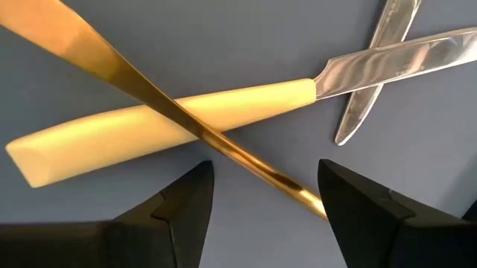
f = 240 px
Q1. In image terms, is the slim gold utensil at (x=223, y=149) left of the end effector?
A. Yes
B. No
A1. A. Yes

